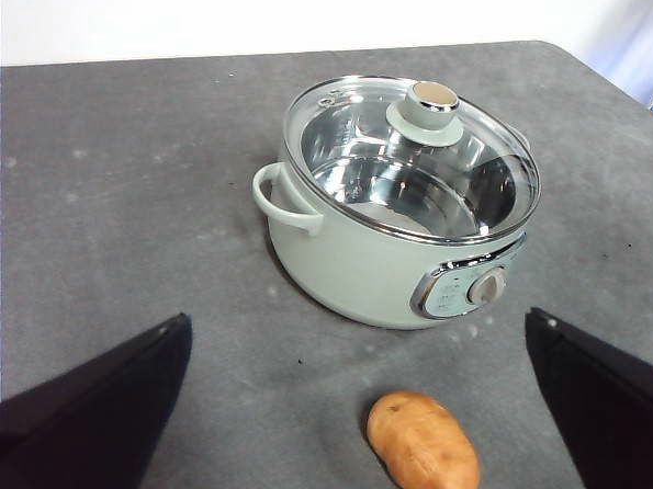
Along the gripper's pointing direction, the shiny steel inner bowl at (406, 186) lies ahead of the fingertips by 42.7 cm.
The lateral correction needed for the shiny steel inner bowl is to the right.
